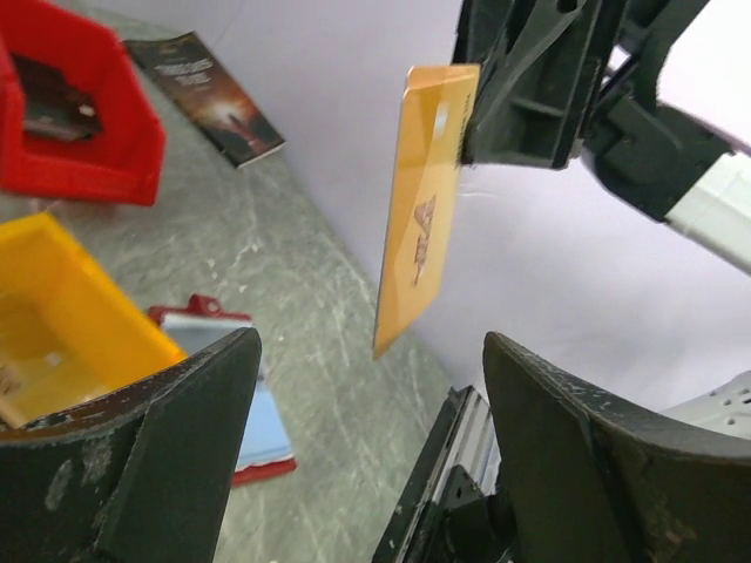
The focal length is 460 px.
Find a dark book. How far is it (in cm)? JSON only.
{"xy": [181, 65], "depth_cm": 63.8}
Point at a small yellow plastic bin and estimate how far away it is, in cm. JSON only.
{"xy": [76, 343], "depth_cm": 30.4}
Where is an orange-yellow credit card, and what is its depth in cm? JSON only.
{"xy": [439, 94], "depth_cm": 13.0}
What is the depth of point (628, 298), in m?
0.633
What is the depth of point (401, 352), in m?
0.663
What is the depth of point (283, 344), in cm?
48.9
